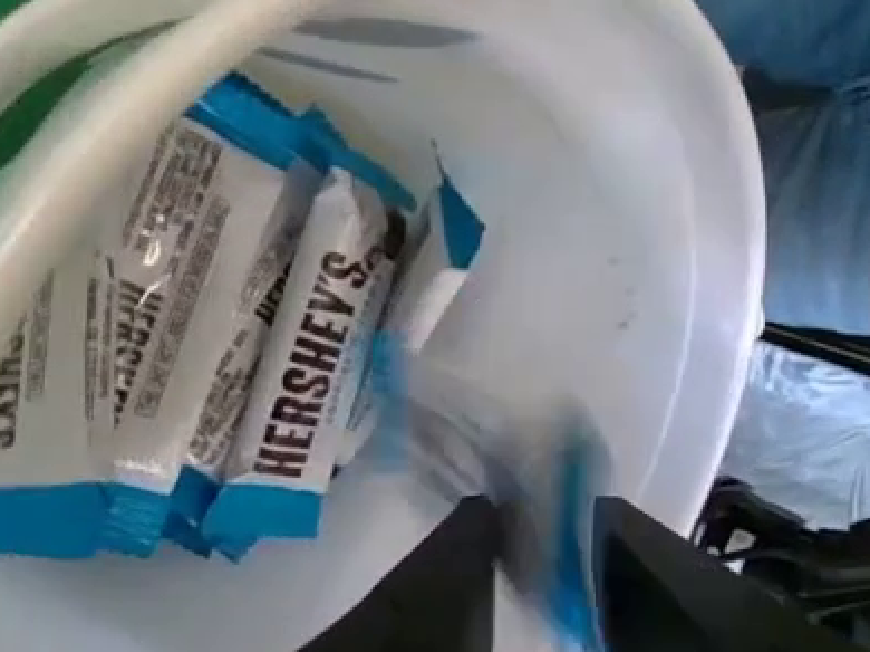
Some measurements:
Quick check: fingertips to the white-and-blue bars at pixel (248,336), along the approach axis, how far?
5.1 centimetres

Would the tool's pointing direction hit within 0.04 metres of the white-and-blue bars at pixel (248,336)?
Nope

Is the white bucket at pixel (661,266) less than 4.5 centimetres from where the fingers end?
Nope

